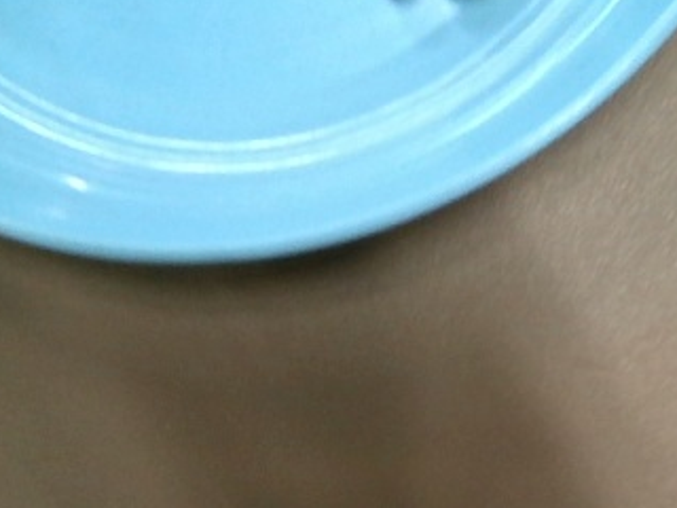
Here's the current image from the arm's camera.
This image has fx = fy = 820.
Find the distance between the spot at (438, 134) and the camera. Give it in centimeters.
Maybe 13.7 cm.

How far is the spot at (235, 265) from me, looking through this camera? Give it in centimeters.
Depth: 15.7 cm.

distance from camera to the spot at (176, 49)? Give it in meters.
It's roughly 0.153 m from the lens.

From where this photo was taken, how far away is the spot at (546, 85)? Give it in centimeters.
About 13.0 cm from the camera.

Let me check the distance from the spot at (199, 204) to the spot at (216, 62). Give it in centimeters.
Roughly 2.8 cm in a straight line.

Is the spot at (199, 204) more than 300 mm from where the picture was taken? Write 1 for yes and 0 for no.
0

